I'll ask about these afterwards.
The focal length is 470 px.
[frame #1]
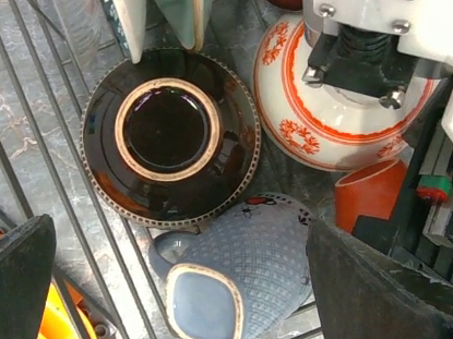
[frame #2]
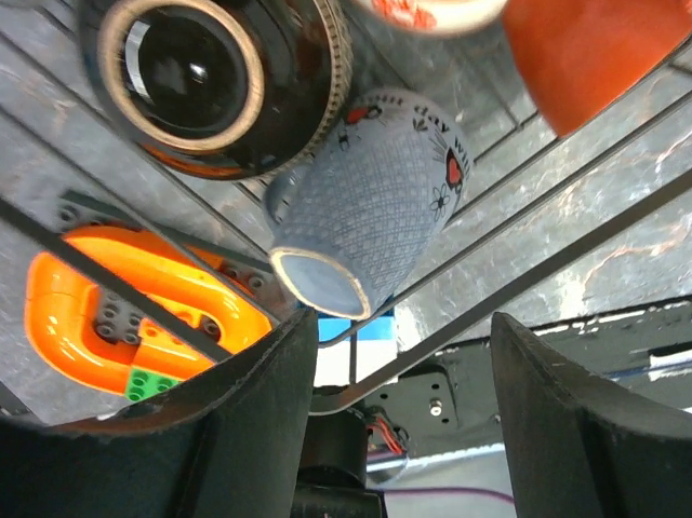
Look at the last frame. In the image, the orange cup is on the right.
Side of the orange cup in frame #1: right.
